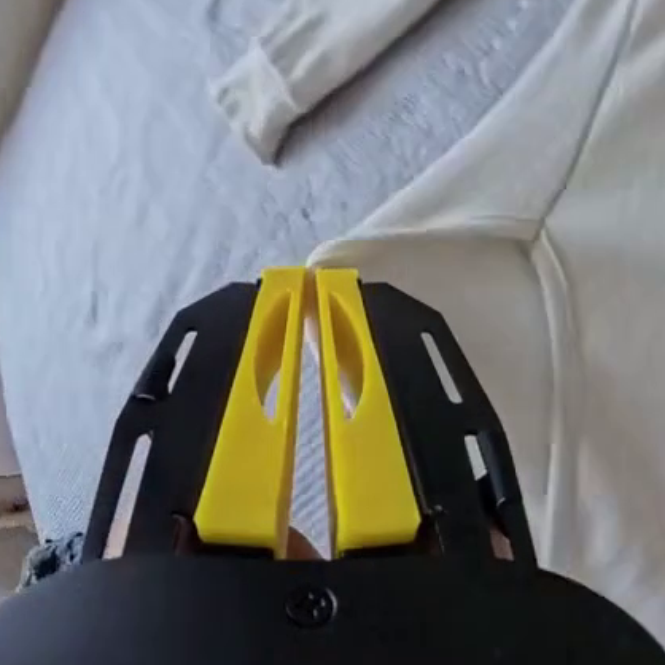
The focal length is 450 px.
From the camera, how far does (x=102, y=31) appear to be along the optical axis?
68.5cm

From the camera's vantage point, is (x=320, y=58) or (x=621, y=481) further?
(x=320, y=58)

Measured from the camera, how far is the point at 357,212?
31.6cm

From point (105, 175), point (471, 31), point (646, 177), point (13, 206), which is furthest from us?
point (13, 206)

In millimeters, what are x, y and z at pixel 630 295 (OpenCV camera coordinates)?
(156, -14, 206)

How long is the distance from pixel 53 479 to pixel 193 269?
0.550 m

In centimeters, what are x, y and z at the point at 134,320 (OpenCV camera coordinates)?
(-24.1, -0.9, 51.8)

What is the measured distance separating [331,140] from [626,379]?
0.868ft

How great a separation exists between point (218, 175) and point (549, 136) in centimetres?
31.4

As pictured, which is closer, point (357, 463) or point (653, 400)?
point (357, 463)

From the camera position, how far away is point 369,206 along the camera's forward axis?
30.9 centimetres

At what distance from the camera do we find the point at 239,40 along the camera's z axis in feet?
1.337

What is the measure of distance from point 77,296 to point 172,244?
0.290m

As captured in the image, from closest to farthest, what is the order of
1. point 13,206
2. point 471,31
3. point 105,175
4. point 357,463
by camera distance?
1. point 357,463
2. point 471,31
3. point 105,175
4. point 13,206

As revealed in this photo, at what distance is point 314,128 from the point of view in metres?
0.341

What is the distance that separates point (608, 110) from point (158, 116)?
0.515m

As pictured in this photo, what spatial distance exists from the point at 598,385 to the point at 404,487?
19.4 cm

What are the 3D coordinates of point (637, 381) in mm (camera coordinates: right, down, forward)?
(157, 31, 205)

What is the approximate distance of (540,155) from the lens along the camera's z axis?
22.4cm

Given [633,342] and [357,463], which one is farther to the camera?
[633,342]

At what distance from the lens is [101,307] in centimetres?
58.5

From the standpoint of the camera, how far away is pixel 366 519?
2.69 inches

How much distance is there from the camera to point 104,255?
58.4 cm
